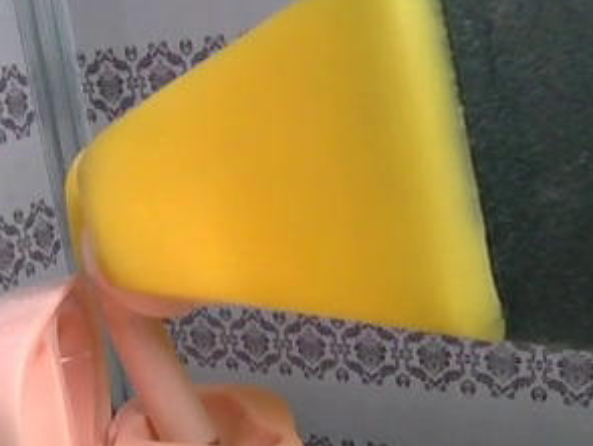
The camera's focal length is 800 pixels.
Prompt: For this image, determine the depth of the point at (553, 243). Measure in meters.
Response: 0.071 m

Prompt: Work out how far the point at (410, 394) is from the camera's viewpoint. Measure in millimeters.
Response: 750 mm

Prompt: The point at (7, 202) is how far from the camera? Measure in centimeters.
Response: 73.8 cm

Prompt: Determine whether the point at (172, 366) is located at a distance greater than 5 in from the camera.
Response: Nope

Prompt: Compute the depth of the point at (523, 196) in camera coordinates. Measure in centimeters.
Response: 7.0 cm

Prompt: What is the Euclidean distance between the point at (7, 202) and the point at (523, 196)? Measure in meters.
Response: 0.731 m

